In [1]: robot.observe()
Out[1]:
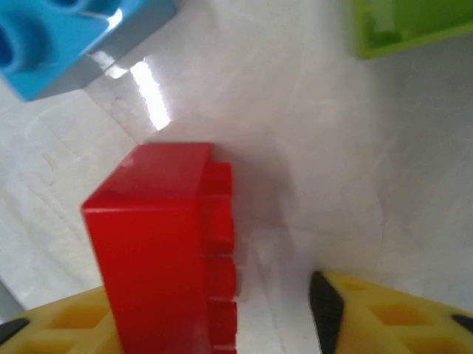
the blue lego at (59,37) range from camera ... 4.9 cm
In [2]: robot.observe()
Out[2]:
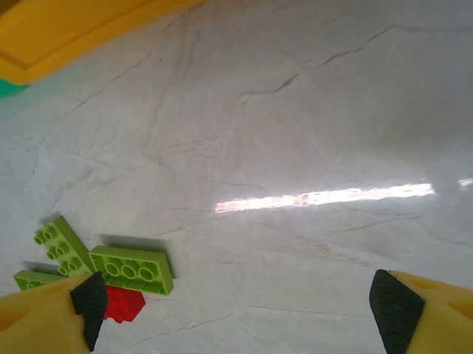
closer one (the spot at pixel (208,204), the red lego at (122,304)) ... The spot at pixel (208,204)
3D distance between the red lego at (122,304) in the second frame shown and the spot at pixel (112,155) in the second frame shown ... 11.8 cm
